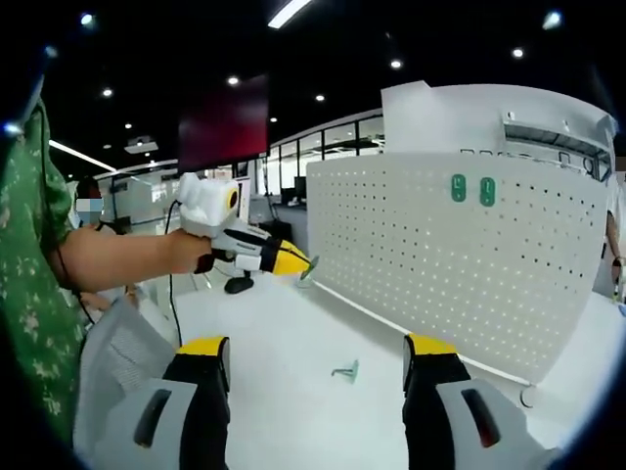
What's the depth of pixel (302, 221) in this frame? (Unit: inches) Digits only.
99.7

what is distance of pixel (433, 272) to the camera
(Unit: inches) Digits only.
13.1

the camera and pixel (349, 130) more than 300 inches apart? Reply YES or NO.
NO.

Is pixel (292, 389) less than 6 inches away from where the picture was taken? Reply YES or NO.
NO.

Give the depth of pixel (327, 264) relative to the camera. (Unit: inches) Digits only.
23.0

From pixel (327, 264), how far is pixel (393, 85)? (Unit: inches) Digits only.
125.1

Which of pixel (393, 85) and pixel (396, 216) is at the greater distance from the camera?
pixel (393, 85)

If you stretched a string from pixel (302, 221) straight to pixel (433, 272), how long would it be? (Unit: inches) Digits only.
88.8

